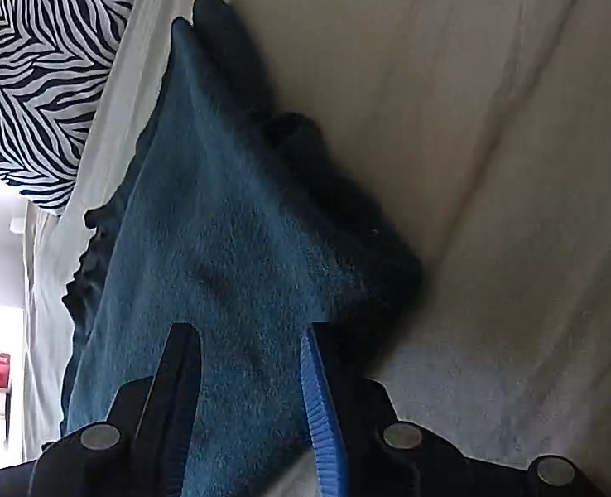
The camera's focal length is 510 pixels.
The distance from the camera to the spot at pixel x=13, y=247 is 228.0 cm.
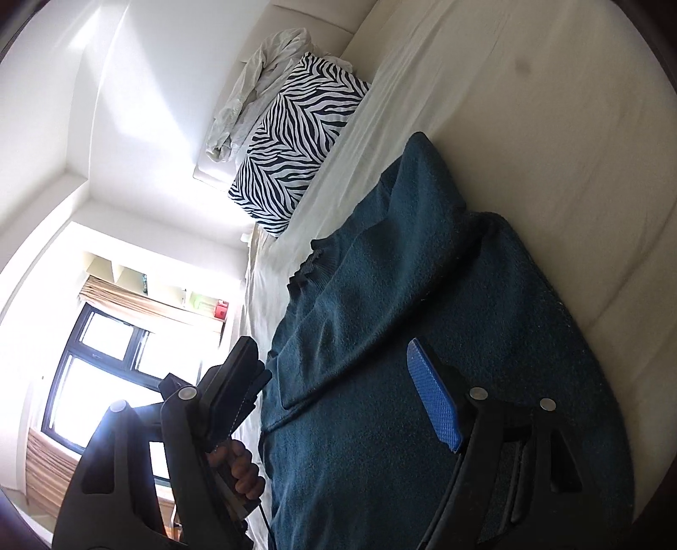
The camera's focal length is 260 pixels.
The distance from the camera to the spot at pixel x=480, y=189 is 17.1 cm.
